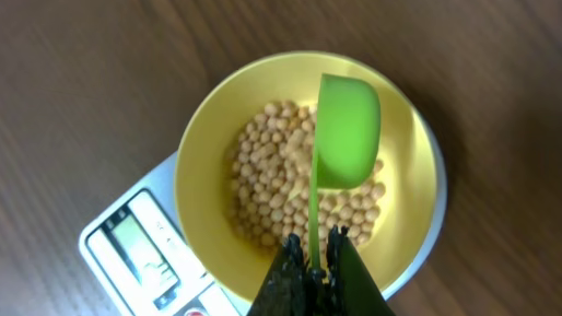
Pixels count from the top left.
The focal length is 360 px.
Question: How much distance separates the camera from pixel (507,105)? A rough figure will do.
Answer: Approximately 0.24 meters

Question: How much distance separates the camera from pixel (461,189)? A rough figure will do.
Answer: Approximately 0.23 meters

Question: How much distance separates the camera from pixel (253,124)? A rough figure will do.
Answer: Approximately 0.20 meters

